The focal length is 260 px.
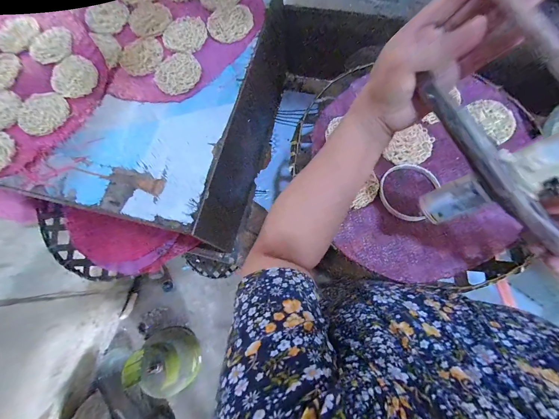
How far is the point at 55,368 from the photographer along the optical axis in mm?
1006

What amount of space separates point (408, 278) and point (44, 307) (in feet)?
3.841

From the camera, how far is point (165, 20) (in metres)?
0.477

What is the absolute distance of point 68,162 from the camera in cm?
40.7

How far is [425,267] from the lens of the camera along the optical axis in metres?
0.355

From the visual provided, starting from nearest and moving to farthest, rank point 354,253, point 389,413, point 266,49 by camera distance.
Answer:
point 389,413, point 354,253, point 266,49

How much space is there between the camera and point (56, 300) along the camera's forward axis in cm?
93.3

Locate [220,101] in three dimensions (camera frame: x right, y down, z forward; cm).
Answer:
(-9.8, -18.0, 42.6)

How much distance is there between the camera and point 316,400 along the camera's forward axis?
0.159m

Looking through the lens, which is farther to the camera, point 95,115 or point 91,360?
point 91,360

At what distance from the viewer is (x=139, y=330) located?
1306mm

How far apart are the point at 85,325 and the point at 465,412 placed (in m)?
1.367

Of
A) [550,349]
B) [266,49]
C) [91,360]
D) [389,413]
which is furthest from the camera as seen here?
[91,360]

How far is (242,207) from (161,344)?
0.950 metres

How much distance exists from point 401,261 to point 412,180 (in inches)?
5.18

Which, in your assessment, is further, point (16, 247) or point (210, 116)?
point (16, 247)

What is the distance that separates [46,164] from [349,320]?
0.500 m

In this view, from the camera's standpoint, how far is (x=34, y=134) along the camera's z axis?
0.420 m

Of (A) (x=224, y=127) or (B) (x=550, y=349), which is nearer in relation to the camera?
(B) (x=550, y=349)

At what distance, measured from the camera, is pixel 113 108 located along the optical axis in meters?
0.439

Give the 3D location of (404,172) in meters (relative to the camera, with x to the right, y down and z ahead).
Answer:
(0.198, -0.059, 0.406)

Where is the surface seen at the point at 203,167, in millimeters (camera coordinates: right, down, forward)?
(-116, -64, 393)

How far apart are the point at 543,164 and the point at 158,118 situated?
1.565 ft
